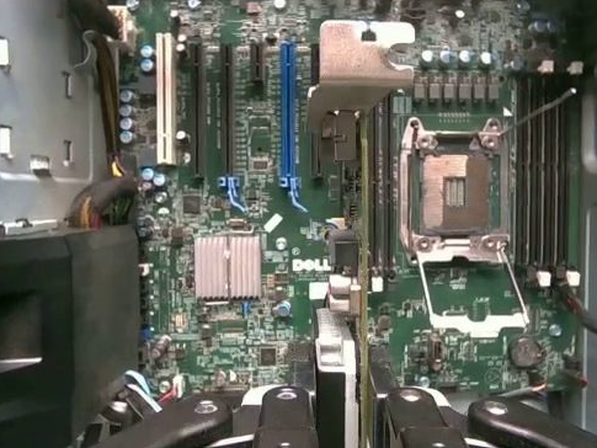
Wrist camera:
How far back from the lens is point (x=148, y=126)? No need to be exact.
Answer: 330 millimeters
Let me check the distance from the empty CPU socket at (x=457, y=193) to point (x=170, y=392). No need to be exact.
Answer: 242 millimeters
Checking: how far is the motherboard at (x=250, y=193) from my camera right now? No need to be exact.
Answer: 333 millimeters
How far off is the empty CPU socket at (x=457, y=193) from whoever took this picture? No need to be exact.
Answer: 334 millimeters
